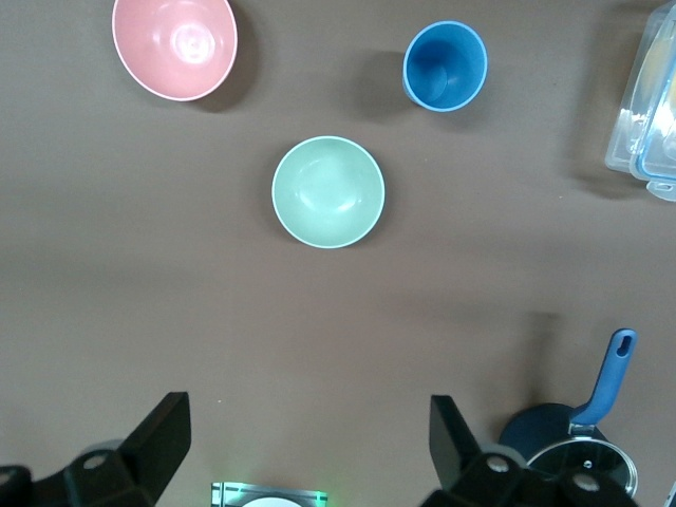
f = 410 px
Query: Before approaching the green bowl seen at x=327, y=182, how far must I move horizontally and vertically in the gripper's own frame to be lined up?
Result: left 0.1 in, up 4.4 in
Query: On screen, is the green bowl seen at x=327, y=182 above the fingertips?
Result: yes
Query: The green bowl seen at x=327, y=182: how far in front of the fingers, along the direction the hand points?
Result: roughly 15.3 in
